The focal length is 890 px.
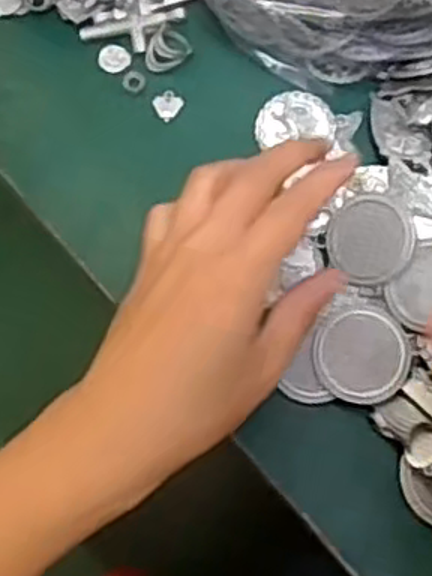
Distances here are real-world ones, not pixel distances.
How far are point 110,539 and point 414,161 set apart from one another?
717 mm

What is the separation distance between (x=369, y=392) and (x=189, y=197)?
0.367 feet

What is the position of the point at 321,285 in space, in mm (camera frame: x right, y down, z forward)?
(43, -1, 362)

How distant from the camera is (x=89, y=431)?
333 mm

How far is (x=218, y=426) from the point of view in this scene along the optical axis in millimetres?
333

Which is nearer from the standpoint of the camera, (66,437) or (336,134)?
(66,437)

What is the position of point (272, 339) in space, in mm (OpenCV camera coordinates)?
(21, 19, 345)

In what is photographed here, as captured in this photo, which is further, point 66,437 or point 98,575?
point 98,575

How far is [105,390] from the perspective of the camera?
0.34 metres

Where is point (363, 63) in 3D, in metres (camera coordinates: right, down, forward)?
(0.072, -0.109, 0.426)

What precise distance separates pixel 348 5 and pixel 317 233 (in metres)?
0.10

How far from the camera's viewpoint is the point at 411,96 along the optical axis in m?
0.42

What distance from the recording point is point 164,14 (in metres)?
0.43

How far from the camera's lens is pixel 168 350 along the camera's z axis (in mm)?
328

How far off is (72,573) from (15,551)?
0.72 metres

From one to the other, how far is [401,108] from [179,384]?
0.18 meters

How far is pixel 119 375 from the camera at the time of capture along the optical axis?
1.097 feet

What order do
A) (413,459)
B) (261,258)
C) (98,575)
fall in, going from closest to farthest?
(261,258), (413,459), (98,575)

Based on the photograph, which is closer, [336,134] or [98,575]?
[336,134]

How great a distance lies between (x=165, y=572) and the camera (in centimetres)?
97.3

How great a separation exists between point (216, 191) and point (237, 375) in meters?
0.07

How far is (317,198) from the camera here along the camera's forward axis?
0.34m

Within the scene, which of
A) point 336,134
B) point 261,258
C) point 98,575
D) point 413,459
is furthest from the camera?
point 98,575
